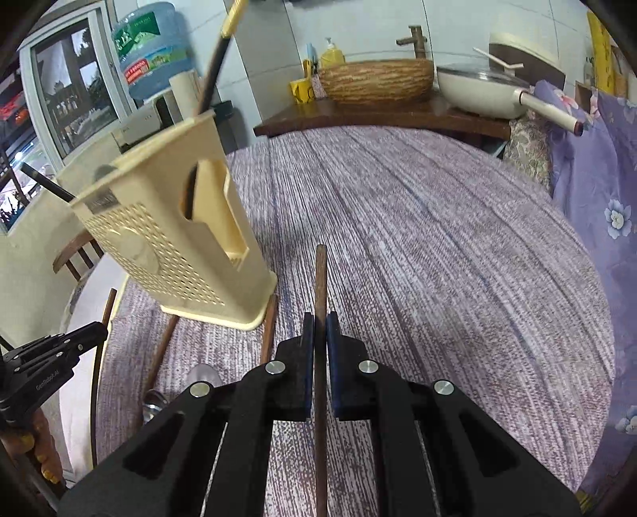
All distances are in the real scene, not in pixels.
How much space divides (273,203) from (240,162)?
221mm

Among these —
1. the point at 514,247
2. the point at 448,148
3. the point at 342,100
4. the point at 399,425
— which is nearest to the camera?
the point at 399,425

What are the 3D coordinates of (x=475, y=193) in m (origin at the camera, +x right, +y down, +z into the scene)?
(0.194, -0.079, 0.252)

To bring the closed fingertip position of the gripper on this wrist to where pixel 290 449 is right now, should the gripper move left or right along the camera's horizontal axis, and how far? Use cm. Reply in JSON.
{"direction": "left", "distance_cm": 1.9}

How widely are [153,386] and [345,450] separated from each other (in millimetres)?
174

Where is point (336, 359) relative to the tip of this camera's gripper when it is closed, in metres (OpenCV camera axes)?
(0.005, -0.001, -0.048)

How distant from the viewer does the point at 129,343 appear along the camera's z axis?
0.656 feet

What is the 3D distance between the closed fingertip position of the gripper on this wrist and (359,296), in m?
0.071

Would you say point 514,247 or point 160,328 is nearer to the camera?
point 514,247

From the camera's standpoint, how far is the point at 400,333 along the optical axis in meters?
0.163

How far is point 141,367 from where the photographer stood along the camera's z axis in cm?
17.8

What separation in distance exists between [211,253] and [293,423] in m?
0.121

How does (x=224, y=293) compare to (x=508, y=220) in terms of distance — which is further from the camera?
(x=508, y=220)

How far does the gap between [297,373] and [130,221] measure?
0.410ft

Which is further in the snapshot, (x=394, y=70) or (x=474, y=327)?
(x=394, y=70)

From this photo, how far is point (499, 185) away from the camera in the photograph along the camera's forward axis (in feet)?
0.831

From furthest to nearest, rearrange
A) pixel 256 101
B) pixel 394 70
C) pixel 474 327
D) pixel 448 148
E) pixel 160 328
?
pixel 256 101, pixel 394 70, pixel 448 148, pixel 160 328, pixel 474 327

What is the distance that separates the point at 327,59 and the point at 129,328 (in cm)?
108.3

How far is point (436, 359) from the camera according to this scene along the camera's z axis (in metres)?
0.142

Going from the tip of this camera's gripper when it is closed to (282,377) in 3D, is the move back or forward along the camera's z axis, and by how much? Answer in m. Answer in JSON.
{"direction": "back", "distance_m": 0.056}

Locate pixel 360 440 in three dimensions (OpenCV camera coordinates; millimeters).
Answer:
(25, 112, 117)

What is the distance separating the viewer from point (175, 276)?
0.154 meters

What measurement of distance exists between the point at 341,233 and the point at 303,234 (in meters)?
0.042

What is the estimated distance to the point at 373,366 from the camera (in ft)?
0.242

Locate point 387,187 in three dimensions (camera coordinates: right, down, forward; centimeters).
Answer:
(8.6, -8.9, 29.3)

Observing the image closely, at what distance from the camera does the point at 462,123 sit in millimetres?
471

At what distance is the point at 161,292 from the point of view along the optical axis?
19.2 cm
